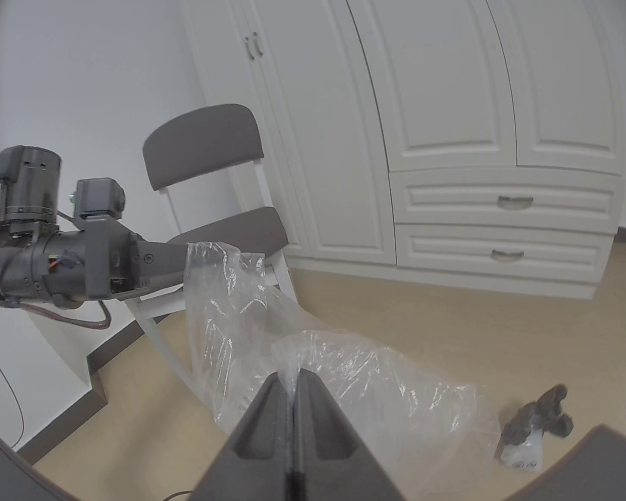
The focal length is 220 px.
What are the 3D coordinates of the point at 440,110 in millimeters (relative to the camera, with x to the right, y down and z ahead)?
(376, -401, 542)

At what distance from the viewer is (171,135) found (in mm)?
569

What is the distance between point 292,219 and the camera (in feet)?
3.383

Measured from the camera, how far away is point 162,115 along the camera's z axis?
0.928 m

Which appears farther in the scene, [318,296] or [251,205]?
[251,205]

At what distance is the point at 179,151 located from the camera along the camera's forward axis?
0.586m

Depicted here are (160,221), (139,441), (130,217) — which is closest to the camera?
(139,441)

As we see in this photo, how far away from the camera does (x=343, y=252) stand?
97.7 centimetres

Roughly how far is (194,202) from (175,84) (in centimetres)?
72.2

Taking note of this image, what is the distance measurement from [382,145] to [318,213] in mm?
380

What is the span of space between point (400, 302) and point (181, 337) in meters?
0.920

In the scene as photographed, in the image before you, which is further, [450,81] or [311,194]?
[311,194]

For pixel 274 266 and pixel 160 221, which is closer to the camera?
pixel 274 266

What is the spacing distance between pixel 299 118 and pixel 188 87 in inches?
34.08

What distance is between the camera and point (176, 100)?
98.0 centimetres

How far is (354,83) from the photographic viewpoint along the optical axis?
616 millimetres

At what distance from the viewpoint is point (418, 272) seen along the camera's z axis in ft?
2.758

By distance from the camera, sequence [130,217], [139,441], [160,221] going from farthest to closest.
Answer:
[160,221]
[130,217]
[139,441]

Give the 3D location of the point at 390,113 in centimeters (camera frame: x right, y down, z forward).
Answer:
(24.6, -42.2, 61.6)

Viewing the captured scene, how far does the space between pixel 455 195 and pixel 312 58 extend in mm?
649

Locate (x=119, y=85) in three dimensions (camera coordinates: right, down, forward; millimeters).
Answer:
(-934, -841, 702)

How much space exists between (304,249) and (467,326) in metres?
0.756

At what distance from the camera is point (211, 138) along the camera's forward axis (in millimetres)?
600
